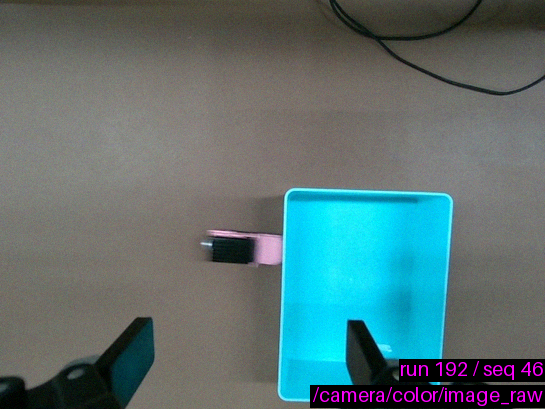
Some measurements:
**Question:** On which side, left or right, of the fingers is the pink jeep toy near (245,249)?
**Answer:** left

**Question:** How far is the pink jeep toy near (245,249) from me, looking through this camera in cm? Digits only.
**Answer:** 53.8

